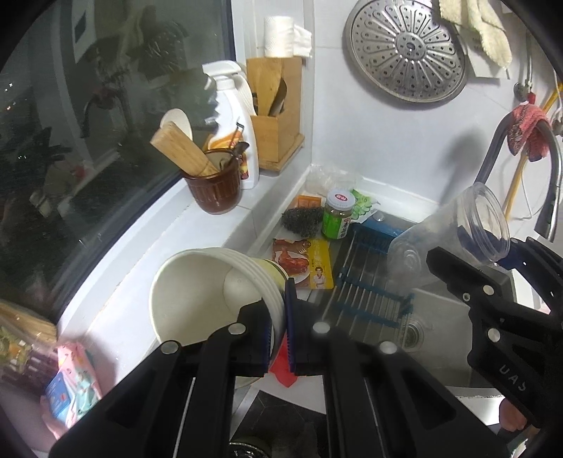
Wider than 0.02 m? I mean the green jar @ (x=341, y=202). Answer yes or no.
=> yes
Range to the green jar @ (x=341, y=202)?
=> approx. 41.0 cm
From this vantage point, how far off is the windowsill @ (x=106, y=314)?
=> approx. 25.1 cm
